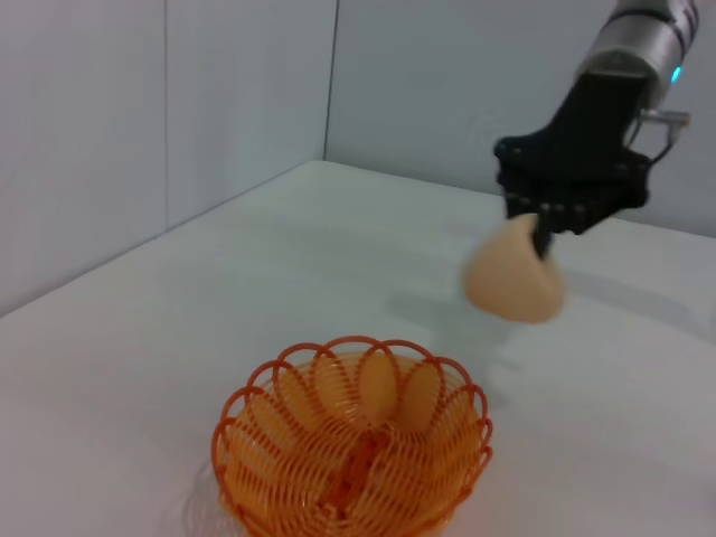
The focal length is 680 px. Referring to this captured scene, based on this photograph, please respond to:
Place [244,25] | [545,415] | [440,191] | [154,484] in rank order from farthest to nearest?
[440,191] > [244,25] > [545,415] > [154,484]

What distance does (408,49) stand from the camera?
2.800 feet

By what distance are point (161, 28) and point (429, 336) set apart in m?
0.333

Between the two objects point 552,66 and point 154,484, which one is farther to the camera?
point 552,66

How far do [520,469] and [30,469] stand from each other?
0.898 feet

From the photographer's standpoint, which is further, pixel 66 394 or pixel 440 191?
pixel 440 191

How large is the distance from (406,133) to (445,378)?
0.536 metres

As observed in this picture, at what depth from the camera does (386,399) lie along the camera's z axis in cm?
41.8

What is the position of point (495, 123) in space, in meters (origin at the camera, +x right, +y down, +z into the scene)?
(0.180, -0.185, 0.855)

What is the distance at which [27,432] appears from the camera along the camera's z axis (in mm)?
387

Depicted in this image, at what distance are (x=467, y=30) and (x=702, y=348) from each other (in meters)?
0.456

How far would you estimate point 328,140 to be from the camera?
94.1 cm

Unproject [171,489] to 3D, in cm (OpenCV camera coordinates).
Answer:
(-9.4, 11.5, 36.0)

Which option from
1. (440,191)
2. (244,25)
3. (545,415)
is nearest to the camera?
(545,415)

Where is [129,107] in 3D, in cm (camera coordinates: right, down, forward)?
(-17.9, -13.2, 55.4)

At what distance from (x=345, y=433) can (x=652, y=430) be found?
21.7cm

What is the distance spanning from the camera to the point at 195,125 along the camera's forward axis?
2.124 ft

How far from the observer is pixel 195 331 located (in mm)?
505

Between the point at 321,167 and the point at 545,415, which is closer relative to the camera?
the point at 545,415

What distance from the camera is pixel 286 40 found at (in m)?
0.763

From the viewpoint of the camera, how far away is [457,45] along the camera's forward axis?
2.729ft

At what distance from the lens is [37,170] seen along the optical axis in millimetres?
484

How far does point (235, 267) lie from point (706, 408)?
390 mm
